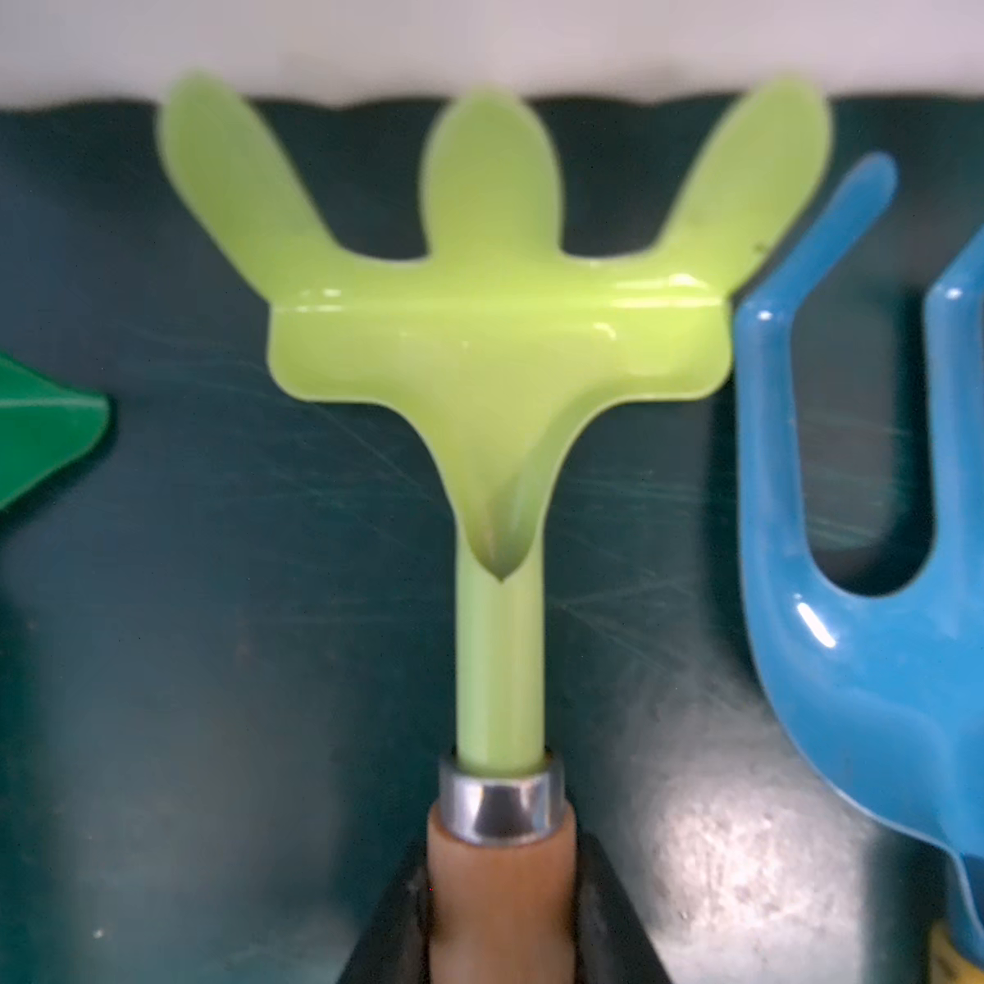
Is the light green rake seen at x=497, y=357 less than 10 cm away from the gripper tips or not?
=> Yes
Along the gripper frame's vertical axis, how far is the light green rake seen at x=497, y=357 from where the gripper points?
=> 6.9 cm up
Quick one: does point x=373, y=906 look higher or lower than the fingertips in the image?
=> Lower
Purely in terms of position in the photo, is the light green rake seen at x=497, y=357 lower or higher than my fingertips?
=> Higher
